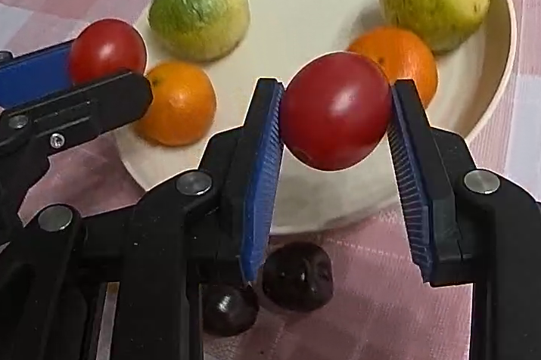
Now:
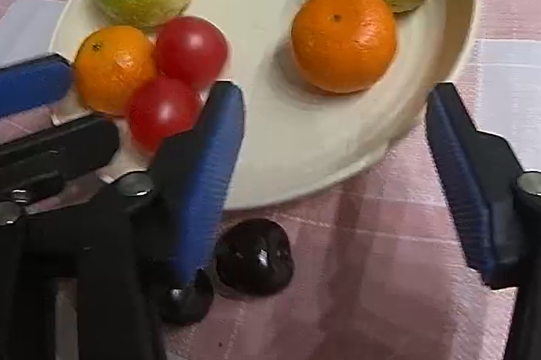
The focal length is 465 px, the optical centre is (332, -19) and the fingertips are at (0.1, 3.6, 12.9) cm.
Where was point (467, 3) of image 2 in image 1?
[504, 41]
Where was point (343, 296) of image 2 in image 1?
[378, 312]
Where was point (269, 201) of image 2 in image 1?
[314, 227]
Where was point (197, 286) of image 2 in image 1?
[244, 298]
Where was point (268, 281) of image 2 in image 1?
[309, 298]
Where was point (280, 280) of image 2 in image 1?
[320, 298]
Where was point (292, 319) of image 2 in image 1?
[330, 331]
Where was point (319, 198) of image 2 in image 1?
[360, 225]
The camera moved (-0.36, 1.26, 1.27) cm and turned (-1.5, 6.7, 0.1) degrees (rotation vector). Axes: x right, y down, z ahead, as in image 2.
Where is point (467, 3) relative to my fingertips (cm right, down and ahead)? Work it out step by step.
In image 1: (504, 41)
Lens distortion: too large to triangulate
Estimated depth ≈ 17.3 cm
Right of the camera ≈ 5.2 cm
Down from the camera ≈ 0.8 cm
From the fingertips = (right, down, depth) - fingertips = (5.2, 0.8, 17.3) - (0.1, 3.6, 12.9) = (5.1, -2.8, 4.4) cm
Is that point where the fingertips would close? no
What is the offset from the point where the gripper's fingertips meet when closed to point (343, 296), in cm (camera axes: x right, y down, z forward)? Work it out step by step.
In image 1: (378, 312)
Lens distortion: too large to triangulate
Estimated depth ≈ 11.9 cm
Right of the camera ≈ 0.3 cm
Down from the camera ≈ 9.7 cm
From the fingertips = (right, down, depth) - fingertips = (0.3, 9.7, 11.9) - (0.1, 3.6, 12.9) = (0.2, 6.1, -1.0) cm
Is that point where the fingertips would close? no
